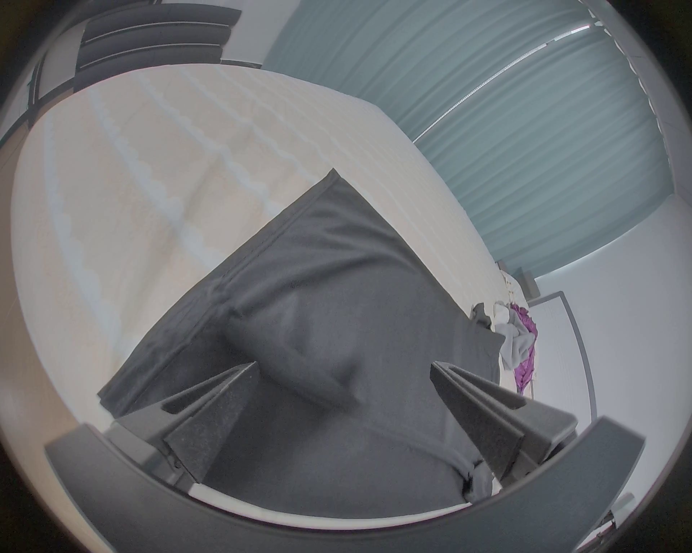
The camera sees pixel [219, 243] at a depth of 121mm.
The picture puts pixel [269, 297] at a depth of 125mm.
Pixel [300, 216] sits 172mm from the camera.
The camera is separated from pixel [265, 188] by 165mm.
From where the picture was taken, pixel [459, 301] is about 356mm away.
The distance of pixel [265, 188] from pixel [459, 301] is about 397mm.
